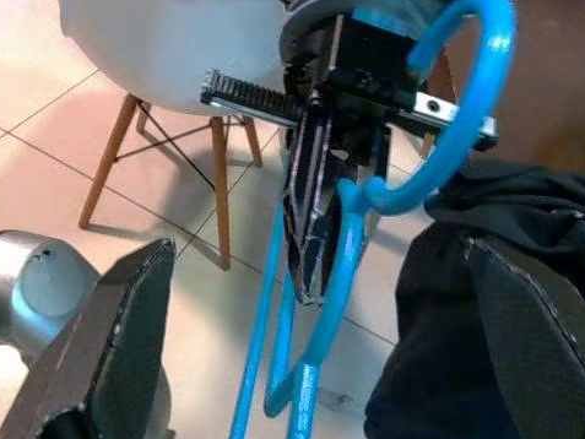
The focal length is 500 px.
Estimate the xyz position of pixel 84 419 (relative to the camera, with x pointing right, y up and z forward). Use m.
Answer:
(-0.028, -0.027, 0.067)

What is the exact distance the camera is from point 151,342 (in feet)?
0.297

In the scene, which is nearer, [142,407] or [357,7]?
[142,407]

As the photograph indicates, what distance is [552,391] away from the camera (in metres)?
0.080

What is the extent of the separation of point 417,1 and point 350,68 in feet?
0.132

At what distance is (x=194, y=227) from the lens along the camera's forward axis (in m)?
1.127

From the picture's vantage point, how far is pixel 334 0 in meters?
0.172

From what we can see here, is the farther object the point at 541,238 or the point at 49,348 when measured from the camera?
the point at 541,238

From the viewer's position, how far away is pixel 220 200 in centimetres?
100.9

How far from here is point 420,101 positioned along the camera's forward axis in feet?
0.557

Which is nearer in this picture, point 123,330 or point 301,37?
point 123,330

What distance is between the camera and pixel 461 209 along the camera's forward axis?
40.9 centimetres

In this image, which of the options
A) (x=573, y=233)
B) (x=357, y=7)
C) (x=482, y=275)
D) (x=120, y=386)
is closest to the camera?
(x=120, y=386)

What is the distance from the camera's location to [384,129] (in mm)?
176

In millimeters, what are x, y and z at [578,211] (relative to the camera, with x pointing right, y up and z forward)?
(224, 7, 392)

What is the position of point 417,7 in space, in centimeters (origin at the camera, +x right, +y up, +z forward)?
(4.4, 7.5, 17.2)

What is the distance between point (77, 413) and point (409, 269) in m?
0.395

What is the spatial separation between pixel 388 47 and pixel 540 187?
29.6 cm

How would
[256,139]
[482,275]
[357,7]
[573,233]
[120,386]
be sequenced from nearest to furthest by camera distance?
[120,386], [482,275], [357,7], [573,233], [256,139]

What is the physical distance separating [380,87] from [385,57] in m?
0.012

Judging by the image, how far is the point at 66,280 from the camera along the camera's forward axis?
0.411 meters
